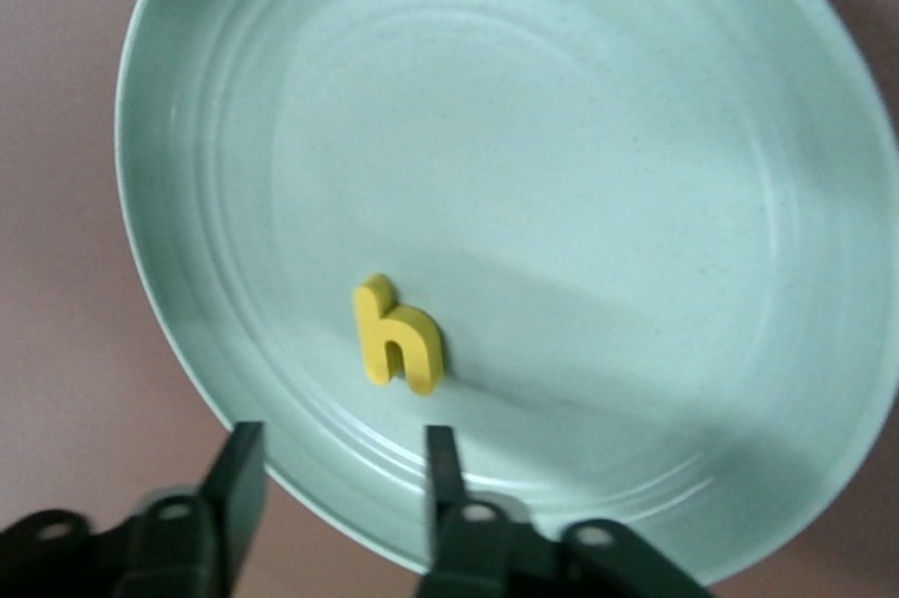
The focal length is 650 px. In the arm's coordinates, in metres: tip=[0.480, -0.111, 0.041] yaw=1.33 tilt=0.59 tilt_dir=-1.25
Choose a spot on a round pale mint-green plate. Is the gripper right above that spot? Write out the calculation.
Round pale mint-green plate: at (646, 128)
Spot straight below the gripper: (416, 392)
Error right in the picture ~ 0.056 m
Error up in the picture ~ 0.088 m
Picture right, in the arm's axes = (cos(yaw), sin(yaw)) = (cos(1.33), sin(1.33)) = (0.238, 0.971)
Picture up, in the arm's axes = (-sin(yaw), cos(yaw)) = (-0.971, 0.238)
Move = error right * picture right + error up * picture up = 0.056 * (0.238, 0.971) + 0.088 * (-0.971, 0.238) = (-0.072, 0.075) m
New position = tip + move = (0.480, -0.111) + (-0.072, 0.075) = (0.408, -0.036) m
Length of the move = sqrt((-0.072)**2 + 0.075**2) = 0.104 m
Lined up (within 0.02 m)? 0.104 >= 0.02, so no
